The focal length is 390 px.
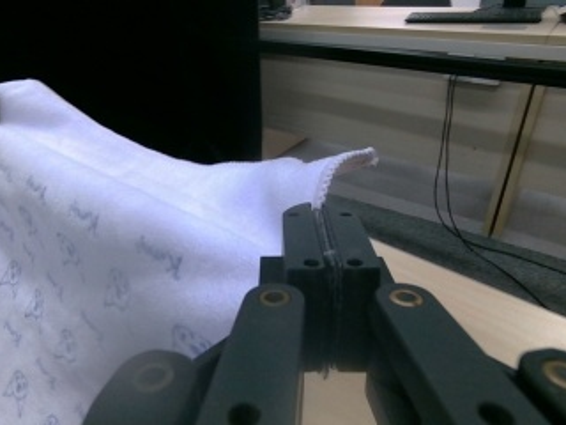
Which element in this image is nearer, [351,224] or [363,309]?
[363,309]

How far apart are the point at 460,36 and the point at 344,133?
0.609 metres

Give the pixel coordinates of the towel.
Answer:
[68,239]

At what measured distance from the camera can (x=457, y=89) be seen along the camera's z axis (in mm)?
1316

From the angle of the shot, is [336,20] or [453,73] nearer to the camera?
[453,73]

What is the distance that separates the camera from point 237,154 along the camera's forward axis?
162.6 centimetres

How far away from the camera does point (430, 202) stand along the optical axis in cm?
164.6

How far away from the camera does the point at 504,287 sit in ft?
4.205

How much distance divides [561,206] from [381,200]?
2.373 feet

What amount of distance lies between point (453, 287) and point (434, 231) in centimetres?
118.3

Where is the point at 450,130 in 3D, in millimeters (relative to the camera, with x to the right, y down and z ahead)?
(611, -301, 1401)

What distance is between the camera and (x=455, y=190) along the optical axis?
5.200ft

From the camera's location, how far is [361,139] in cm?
165.1

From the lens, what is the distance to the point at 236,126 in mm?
1540

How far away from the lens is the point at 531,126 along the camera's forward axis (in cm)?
123.4

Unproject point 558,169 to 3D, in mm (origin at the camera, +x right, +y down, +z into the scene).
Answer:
(902, -142, 1253)

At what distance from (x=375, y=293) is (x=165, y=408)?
0.041 m

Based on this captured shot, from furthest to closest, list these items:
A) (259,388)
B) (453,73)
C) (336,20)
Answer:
(336,20) > (453,73) > (259,388)
